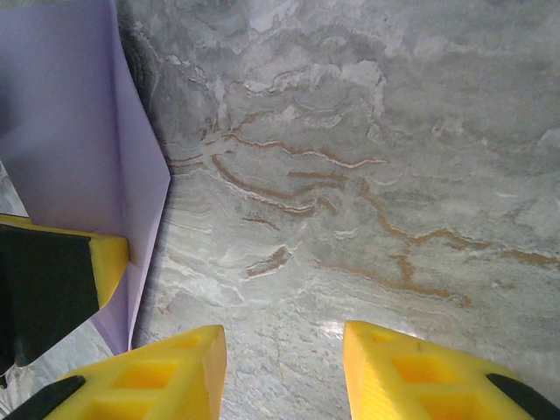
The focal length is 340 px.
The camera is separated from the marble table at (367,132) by 4.0 in.
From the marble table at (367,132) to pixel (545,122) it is 1.7 in.
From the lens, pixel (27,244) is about 5.4 in away.
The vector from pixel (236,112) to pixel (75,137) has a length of 3.7 in.
